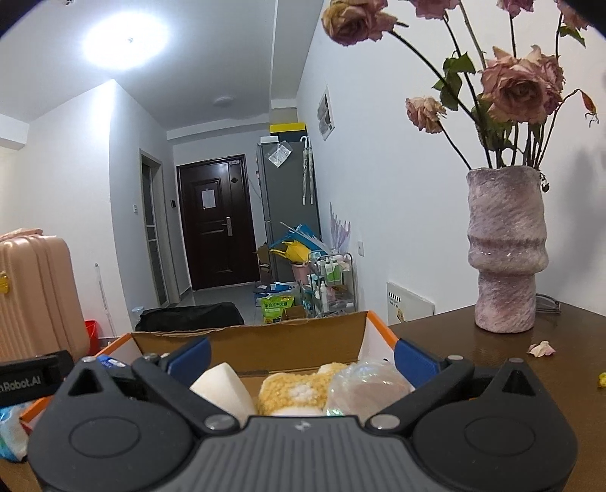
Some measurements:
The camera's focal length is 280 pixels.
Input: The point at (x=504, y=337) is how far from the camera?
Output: 0.33 meters
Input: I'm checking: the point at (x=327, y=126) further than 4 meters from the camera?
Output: nope
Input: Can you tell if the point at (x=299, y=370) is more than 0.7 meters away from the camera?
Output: nope
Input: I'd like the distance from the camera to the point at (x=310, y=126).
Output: 2.61 meters
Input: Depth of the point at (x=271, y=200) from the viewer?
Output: 2.80 meters
